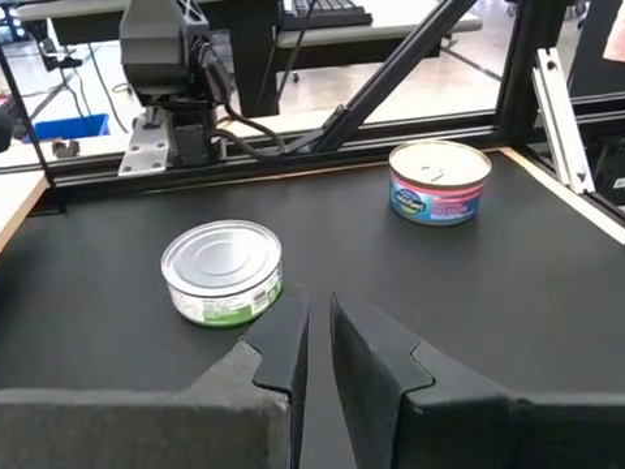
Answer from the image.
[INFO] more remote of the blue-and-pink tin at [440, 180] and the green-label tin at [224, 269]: blue-and-pink tin
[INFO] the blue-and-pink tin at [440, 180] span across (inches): 3.1
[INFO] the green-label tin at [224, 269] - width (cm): 8.3
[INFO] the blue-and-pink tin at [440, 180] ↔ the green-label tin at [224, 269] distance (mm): 197
